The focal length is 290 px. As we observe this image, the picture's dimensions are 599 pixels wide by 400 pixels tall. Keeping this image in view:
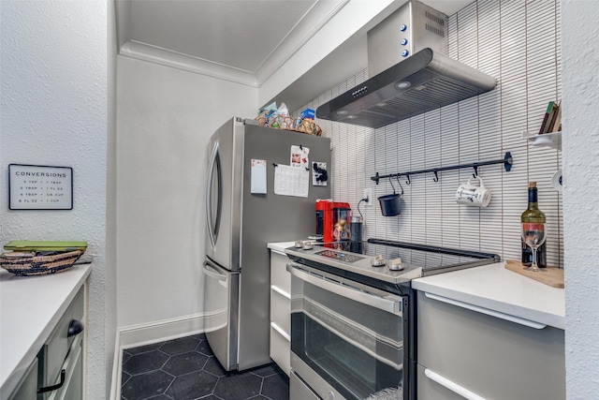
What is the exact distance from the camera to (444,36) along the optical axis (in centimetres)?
157

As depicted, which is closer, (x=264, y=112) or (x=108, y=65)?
(x=108, y=65)

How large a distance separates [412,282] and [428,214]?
776 millimetres

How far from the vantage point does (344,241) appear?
6.29 ft

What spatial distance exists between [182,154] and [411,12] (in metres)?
2.01

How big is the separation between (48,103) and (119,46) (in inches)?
59.2

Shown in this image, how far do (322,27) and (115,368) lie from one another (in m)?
2.54

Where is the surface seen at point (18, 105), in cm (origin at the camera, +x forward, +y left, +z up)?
(104, 100, 34)

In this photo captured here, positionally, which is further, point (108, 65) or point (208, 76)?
point (208, 76)

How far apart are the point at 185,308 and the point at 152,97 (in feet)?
6.00

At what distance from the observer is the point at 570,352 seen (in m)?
0.46

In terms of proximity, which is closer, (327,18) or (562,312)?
(562,312)

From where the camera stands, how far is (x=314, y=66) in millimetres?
2037

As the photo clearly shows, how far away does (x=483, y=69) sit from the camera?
1.42 meters

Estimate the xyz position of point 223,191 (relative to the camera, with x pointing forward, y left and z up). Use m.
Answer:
(2.05, 0.54, 0.06)

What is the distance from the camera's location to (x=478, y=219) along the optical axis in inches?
55.7

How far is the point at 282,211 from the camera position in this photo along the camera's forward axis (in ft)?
6.88

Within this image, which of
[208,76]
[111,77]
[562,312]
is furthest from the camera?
[208,76]

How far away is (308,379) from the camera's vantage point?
1.46 m

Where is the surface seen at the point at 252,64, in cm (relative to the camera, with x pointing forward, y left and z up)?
(265, 43, 123)

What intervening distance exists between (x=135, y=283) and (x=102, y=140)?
1.60 metres

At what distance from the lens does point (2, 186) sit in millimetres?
1021

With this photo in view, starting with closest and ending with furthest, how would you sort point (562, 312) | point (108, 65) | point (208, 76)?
point (562, 312) → point (108, 65) → point (208, 76)
